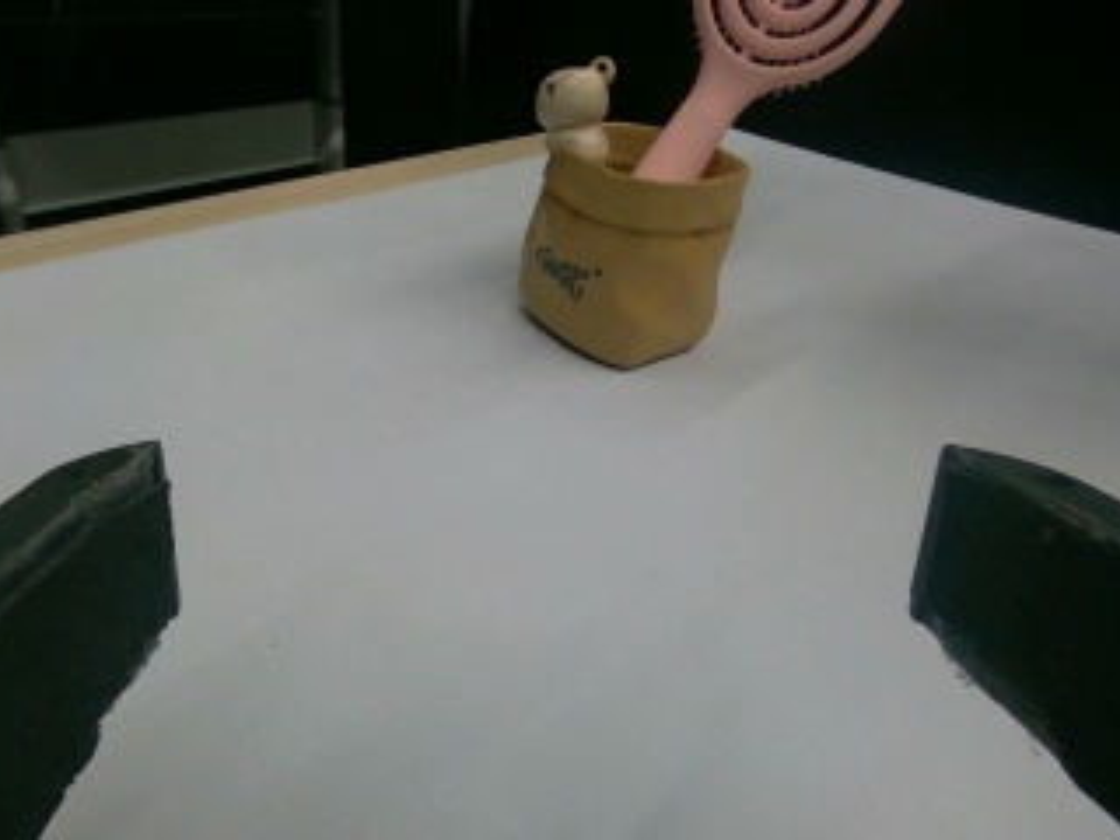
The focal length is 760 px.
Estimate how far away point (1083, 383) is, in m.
0.334
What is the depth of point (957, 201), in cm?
53.2
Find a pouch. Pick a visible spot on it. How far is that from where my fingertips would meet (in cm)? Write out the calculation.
Where the fingertips would meet: pixel (540, 470), depth ≈ 11.4 cm
Pouch: pixel (628, 239), depth ≈ 27.7 cm
Forward = object depth − fingertip depth = 27.7 − 11.4 = 16.3 cm
Right of the fingertips ≈ 4.6 cm
Down from the fingertips ≈ -7.3 cm
Straight-line distance = √(forward² + right² + down²) = √(16.3² + 4.6² + (-7.3)²) = 18.4 cm
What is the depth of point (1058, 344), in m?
0.364
